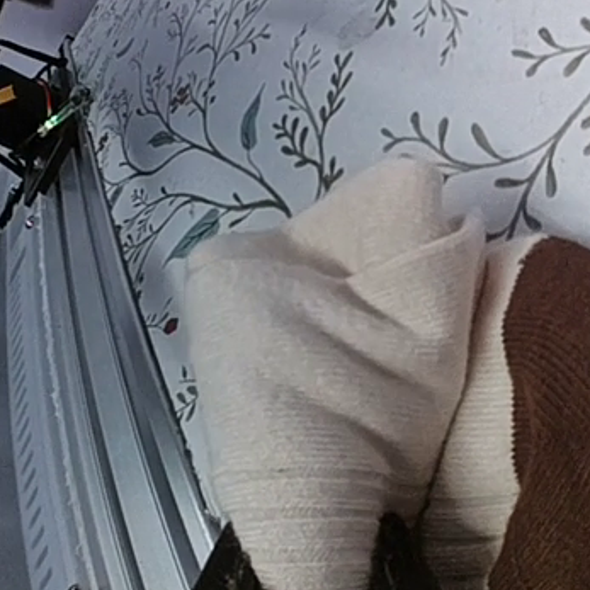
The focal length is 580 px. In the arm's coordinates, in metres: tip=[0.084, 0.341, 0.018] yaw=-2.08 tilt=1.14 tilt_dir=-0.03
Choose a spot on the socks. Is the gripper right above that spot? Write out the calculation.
Socks: pixel (391, 352)
Spot straight below the gripper: (384, 536)
Error right in the picture: about 0.026 m
Error up in the picture: about 0.027 m
Picture right, in the arm's axes = (cos(yaw), sin(yaw)) = (cos(-2.08), sin(-2.08)) = (-0.487, -0.873)
Picture up, in the arm's axes = (-sin(yaw), cos(yaw)) = (0.873, -0.487)
Move = error right * picture right + error up * picture up = 0.026 * (-0.487, -0.873) + 0.027 * (0.873, -0.487) = (0.011, -0.036) m
New position = tip + move = (0.084, 0.341) + (0.011, -0.036) = (0.095, 0.305) m
Distance to move = sqrt(0.011^2 + (-0.036)^2) = 0.038 m
Lined up (within 0.02 m)? 0.038 >= 0.02, so no
